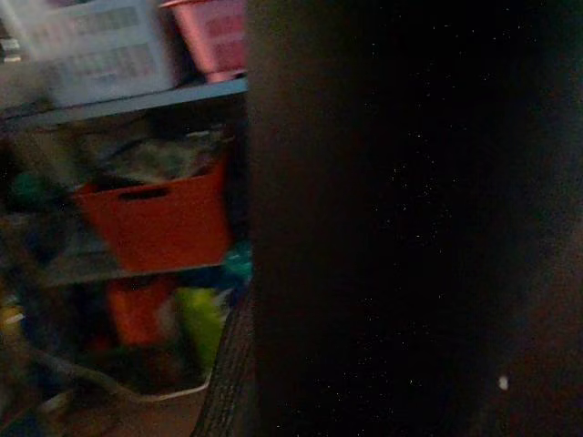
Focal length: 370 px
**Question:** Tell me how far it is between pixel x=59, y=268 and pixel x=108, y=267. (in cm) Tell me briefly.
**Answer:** In the real scene, pixel x=59, y=268 and pixel x=108, y=267 are separated by 13 cm, point to point.

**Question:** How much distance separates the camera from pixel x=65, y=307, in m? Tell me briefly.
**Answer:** The depth of pixel x=65, y=307 is 0.88 m.

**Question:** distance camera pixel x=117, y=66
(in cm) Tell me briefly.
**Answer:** Seen from the camera, pixel x=117, y=66 lies at a depth of 58 cm.

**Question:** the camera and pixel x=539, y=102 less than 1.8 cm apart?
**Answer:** no

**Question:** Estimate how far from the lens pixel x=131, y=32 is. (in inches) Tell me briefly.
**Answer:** Pixel x=131, y=32 lies at roughly 22 in from the camera.

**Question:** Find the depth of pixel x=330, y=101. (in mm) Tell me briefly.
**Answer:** The distance between the lens and pixel x=330, y=101 is 37 mm.

